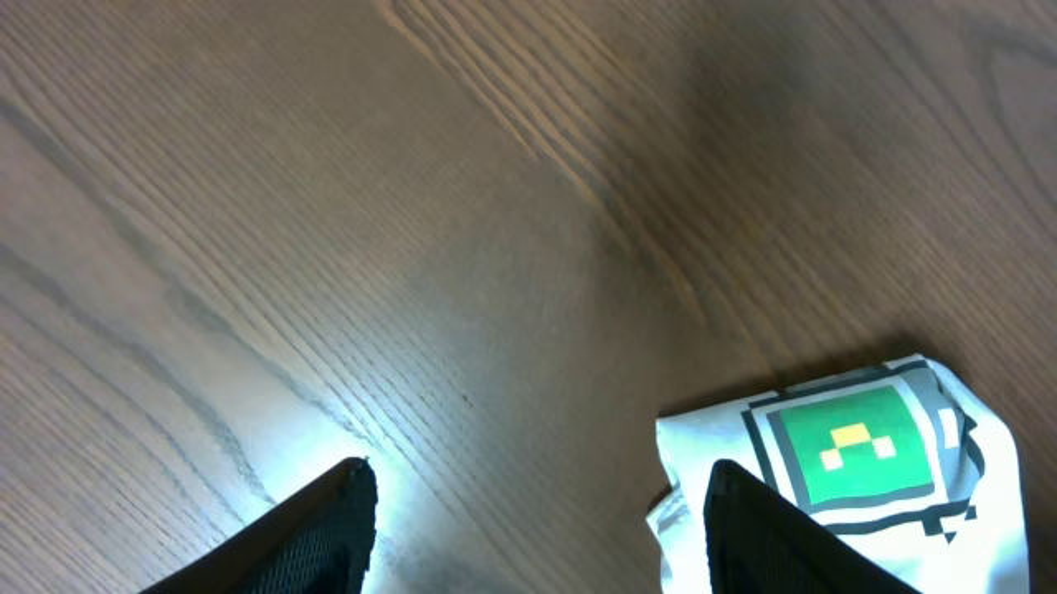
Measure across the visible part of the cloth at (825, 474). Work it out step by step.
True size: about 17.9 cm
Edges: (667, 475), (1017, 473)
Size in the image = sqrt((1017 - 667)^2 + (475 - 473)^2) = 350 px
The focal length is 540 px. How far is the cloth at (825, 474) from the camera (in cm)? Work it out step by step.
Distance = focal length * true size / size in the image = 540 * 17.9 / 350 = 27.6 cm
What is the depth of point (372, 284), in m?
0.310
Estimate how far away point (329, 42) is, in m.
0.312
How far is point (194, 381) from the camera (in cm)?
30.4
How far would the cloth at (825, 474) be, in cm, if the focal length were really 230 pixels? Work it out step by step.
Distance = focal length * true size / size in the image = 230 * 17.9 / 350 = 11.8 cm
